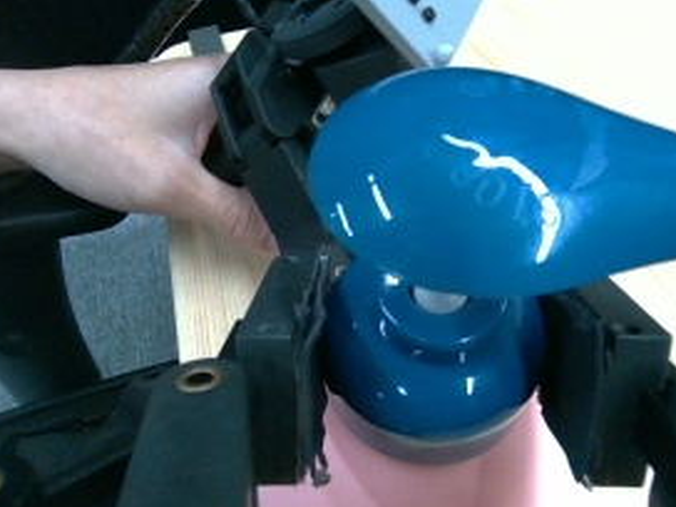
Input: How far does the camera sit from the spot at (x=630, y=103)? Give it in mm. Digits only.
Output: 305
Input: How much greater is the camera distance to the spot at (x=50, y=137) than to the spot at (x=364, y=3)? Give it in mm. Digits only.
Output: 72
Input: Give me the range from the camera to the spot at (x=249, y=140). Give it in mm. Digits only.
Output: 192
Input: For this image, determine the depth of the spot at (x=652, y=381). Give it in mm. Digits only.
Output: 69
